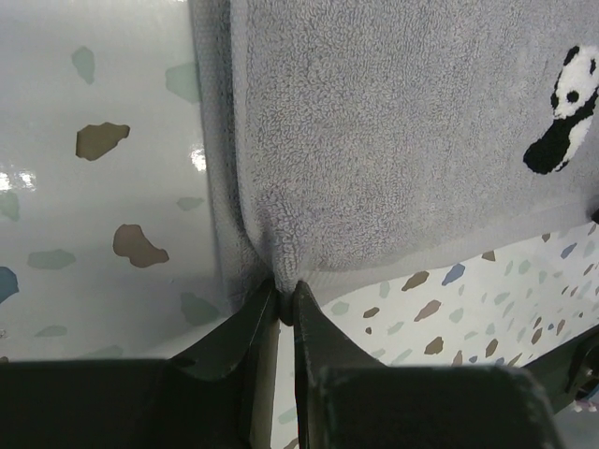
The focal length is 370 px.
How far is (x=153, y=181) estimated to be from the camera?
11.3 cm

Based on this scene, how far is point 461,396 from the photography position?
0.03 meters

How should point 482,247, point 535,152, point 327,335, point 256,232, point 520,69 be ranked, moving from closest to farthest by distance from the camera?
point 327,335
point 256,232
point 520,69
point 535,152
point 482,247

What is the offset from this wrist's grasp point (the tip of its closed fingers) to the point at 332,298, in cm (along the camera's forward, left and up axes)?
(2.5, -2.1, -0.9)

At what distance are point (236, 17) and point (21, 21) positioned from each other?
0.05 metres

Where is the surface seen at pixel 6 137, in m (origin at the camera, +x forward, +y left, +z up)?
(0.091, 0.076, 0.023)

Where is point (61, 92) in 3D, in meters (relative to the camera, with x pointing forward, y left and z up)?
(0.093, 0.063, 0.035)

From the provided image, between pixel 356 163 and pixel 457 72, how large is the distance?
59 millimetres

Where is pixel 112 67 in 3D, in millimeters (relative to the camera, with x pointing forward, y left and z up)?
(96, 51, 43)

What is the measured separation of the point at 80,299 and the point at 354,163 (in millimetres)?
109

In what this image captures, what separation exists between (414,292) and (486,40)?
0.13 meters

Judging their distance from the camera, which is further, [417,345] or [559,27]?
[417,345]

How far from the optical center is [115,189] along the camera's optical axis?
109mm

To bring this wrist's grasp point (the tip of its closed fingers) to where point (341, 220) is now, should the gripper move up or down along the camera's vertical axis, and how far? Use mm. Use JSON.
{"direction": "up", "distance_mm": 27}

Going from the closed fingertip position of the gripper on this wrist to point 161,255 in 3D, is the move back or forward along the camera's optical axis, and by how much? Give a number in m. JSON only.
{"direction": "back", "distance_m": 0.024}

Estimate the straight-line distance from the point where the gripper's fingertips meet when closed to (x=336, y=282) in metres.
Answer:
0.03

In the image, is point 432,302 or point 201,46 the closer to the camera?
point 201,46

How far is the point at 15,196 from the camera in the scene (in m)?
0.10

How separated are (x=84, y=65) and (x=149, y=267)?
63 millimetres

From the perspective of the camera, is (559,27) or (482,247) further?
(482,247)

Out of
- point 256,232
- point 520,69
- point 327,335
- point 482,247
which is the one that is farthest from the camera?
point 482,247

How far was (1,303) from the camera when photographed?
0.11 m

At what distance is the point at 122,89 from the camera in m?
0.10

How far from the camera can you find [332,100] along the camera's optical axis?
131mm

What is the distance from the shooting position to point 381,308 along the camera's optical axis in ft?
0.64

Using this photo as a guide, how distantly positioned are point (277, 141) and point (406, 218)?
0.251 ft

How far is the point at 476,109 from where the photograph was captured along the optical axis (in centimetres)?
16.6
